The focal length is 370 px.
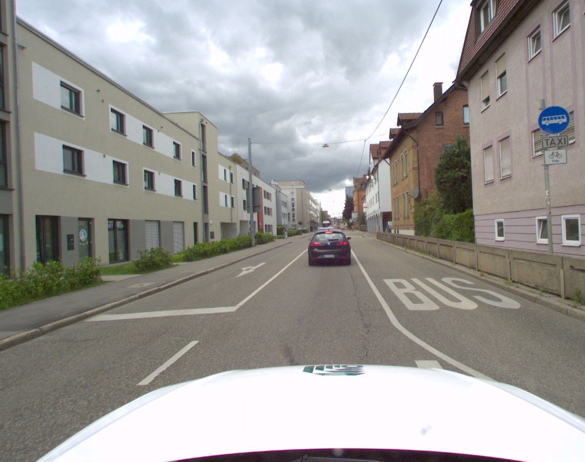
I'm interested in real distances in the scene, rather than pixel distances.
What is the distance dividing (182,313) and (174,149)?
24533 mm

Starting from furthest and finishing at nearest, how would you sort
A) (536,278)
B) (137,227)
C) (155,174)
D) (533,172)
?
(155,174) > (137,227) > (533,172) > (536,278)

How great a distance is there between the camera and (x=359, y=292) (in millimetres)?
8558

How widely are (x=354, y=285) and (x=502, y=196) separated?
7055mm

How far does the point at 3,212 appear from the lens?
14363 millimetres

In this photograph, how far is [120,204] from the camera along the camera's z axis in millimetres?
21625

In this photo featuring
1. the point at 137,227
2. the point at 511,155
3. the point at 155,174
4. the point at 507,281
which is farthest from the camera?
the point at 155,174

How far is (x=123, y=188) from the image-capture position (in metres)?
22.0

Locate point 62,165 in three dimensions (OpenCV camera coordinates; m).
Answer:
(-10.06, -2.86, 17.37)

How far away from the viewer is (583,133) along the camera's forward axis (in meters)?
8.03

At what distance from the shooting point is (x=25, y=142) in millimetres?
15495

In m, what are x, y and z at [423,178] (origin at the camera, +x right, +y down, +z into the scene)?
(9.97, -3.92, 26.79)

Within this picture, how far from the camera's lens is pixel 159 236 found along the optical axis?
86.0 feet

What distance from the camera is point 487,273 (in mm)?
9876

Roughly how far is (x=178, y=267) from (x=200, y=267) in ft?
3.01

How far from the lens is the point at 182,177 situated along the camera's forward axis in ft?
98.8

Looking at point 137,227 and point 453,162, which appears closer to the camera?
point 453,162

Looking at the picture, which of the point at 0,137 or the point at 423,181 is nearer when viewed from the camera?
the point at 0,137

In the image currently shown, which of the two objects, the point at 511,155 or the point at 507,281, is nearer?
the point at 507,281

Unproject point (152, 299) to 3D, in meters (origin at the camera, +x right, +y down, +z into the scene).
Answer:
(-3.40, 1.68, 9.52)

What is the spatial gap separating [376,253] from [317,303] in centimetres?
1252

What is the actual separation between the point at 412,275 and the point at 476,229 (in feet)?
19.7

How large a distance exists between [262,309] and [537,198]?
28.6ft
